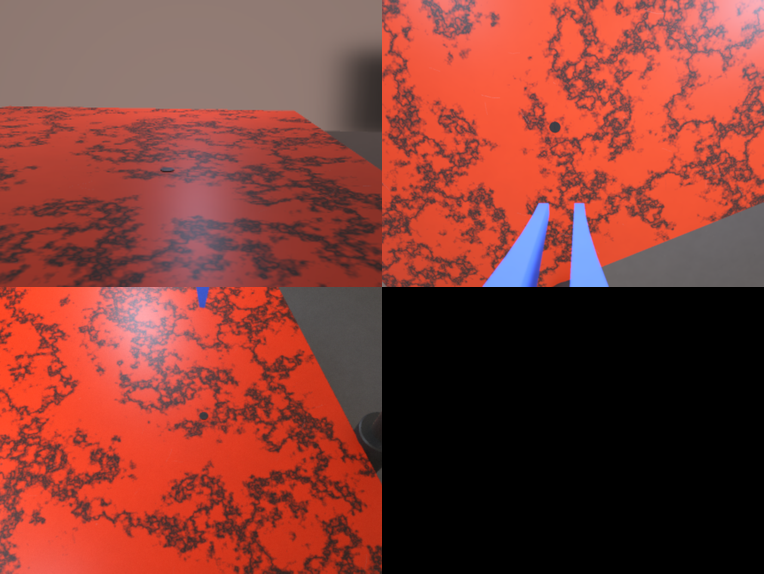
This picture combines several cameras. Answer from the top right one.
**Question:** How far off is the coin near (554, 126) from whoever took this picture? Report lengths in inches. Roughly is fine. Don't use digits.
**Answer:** Sixteen inches

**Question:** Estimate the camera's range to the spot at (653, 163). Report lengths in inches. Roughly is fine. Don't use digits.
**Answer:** Sixteen inches

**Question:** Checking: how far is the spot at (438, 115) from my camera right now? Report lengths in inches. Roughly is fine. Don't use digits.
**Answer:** Fifteen inches

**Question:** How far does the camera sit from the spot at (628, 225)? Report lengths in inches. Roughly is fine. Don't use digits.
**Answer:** Seventeen inches

